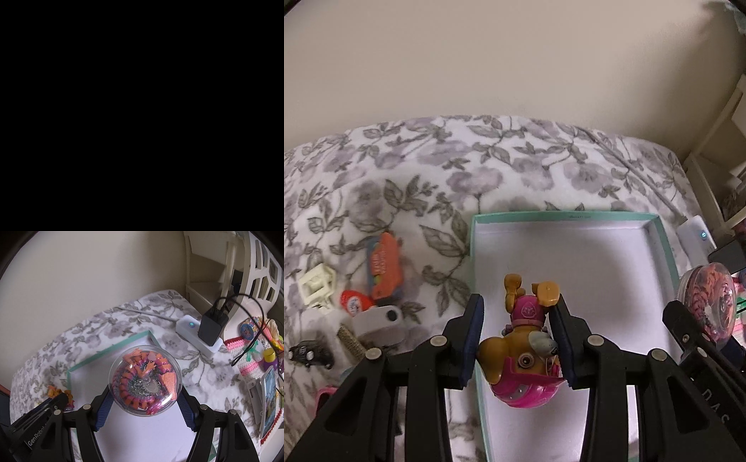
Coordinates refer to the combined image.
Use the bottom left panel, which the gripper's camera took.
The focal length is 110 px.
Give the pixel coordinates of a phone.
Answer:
(269, 399)

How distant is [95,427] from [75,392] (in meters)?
0.21

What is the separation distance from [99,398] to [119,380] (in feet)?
0.08

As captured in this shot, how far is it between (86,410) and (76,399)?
19.7cm

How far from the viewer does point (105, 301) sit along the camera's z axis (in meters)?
0.35

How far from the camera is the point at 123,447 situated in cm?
14.9

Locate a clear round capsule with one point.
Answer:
(145, 379)

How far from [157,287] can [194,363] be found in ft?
1.08

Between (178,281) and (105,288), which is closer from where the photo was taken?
(105,288)

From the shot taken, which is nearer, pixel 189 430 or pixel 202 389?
pixel 189 430

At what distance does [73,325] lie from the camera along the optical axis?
0.36m

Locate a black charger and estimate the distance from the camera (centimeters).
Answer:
(212,327), 15.4 centimeters

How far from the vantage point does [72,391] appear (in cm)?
22.4

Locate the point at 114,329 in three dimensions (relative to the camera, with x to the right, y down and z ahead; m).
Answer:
(-0.083, -0.077, 0.296)

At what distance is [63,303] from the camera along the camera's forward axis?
0.942 feet

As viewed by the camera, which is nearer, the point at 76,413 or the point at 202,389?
the point at 76,413

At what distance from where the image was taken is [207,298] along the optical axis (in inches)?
16.82

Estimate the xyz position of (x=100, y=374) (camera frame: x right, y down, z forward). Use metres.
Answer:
(-0.099, 0.040, 0.233)

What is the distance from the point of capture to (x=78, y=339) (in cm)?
31.1

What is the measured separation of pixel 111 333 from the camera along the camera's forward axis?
0.956ft
